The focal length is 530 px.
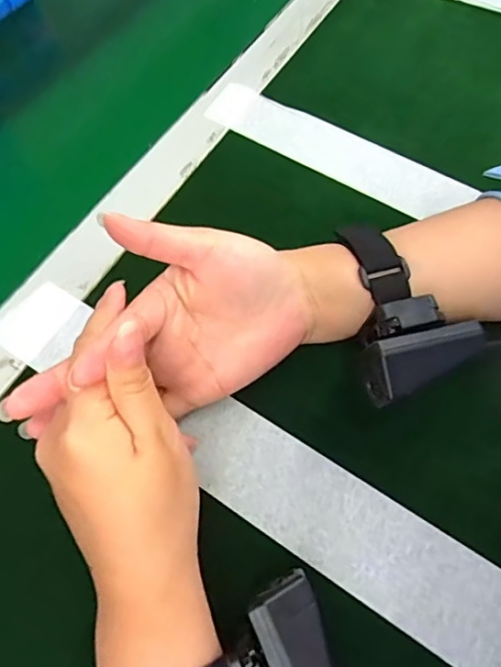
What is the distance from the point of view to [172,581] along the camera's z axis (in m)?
0.246

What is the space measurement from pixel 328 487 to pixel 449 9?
0.471 meters

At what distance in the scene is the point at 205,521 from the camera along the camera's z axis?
1.003 ft

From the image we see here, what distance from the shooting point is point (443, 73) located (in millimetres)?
452

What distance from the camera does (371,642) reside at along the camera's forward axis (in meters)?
0.302

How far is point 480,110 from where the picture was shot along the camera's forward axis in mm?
444

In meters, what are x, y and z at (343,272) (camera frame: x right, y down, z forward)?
(0.054, -0.039, 0.306)

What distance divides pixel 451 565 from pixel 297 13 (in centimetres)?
46.4

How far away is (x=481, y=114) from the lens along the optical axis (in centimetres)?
44.3

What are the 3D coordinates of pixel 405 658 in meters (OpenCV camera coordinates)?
(0.075, 0.154, 0.299)

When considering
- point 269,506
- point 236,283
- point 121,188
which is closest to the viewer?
point 236,283

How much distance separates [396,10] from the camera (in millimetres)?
482

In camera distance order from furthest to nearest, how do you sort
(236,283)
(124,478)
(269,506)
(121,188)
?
(121,188) > (269,506) > (236,283) > (124,478)

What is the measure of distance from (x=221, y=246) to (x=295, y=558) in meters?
0.166

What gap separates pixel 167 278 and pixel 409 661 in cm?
22.4

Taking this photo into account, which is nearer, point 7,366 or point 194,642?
point 194,642

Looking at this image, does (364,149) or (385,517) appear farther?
(364,149)

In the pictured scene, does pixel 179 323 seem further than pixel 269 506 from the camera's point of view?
No

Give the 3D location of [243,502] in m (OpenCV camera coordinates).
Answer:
(-0.005, 0.087, 0.311)

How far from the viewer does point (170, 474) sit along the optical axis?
0.242 metres

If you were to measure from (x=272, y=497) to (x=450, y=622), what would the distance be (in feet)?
0.332

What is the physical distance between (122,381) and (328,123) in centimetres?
29.0

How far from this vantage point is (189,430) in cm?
31.8
